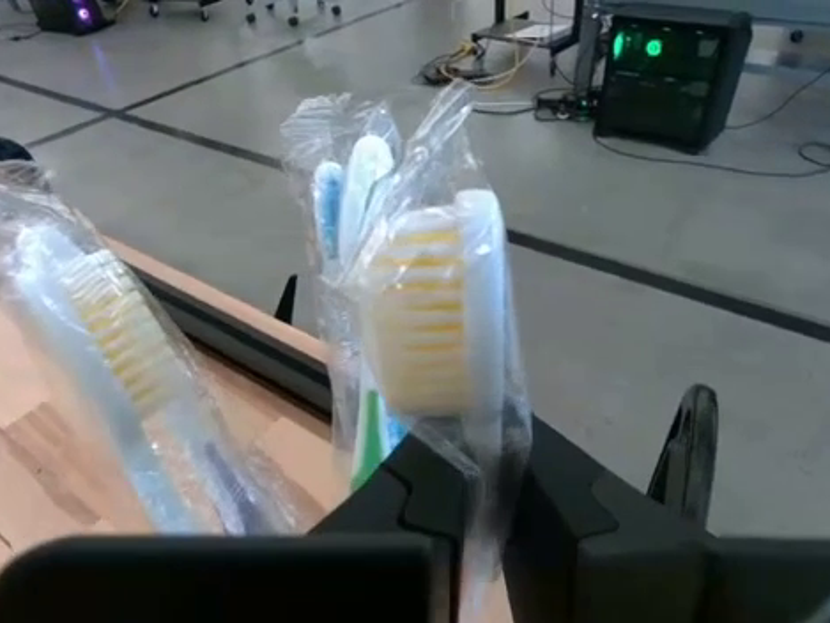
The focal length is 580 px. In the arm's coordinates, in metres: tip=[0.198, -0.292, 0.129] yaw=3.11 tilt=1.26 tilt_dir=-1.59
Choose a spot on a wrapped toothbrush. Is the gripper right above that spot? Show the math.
Wrapped toothbrush: at (439, 303)
Spot straight below the gripper: (477, 417)
Gap right in the picture ≈ -0.007 m
Gap up in the picture ≈ -0.007 m (as if seen from straight overhead; perspective puts the point's pixel above the landing spot)
Picture right, in the arm's axes = (cos(yaw), sin(yaw)) = (cos(3.11), sin(3.11)) = (-1.000, 0.032)
Picture up, in the arm's axes = (-sin(yaw), cos(yaw)) = (-0.032, -1.000)
Move = gap right * picture right + gap up * picture up = -0.007 * (-1.000, 0.032) + (-0.007) * (-0.032, -1.000) = (0.007, 0.007) m
New position = tip + move = (0.198, -0.292) + (0.007, 0.007) = (0.205, -0.285) m
Length of the move = sqrt(0.007^2 + 0.007^2) = 0.010 m
Lined up (within 0.02 m)? 0.010 < 0.02, so yes
